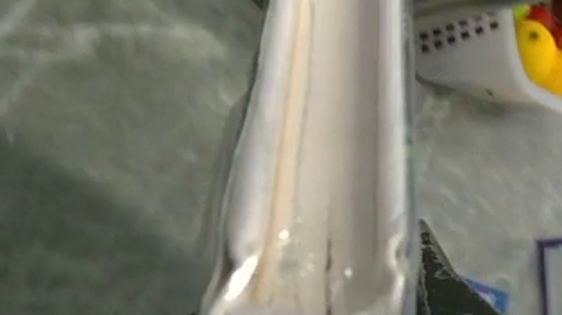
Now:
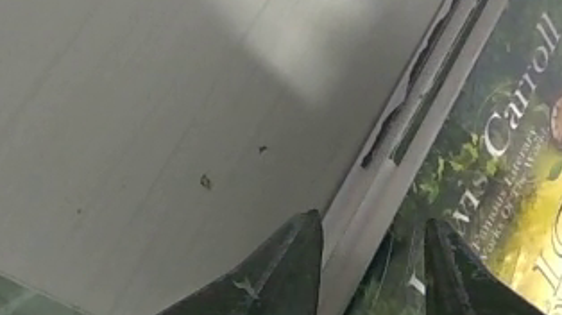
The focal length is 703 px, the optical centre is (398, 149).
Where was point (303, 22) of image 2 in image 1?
out of view
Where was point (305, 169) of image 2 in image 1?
out of view
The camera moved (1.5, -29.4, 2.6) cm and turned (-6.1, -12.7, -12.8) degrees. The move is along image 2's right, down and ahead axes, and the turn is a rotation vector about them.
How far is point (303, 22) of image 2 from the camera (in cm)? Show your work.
Same point in image 1: out of view, so can't triangulate
Depth by eye ≈ 21.0 cm
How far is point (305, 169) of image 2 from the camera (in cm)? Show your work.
Same point in image 1: out of view, so can't triangulate
Depth by eye ≈ 21.7 cm
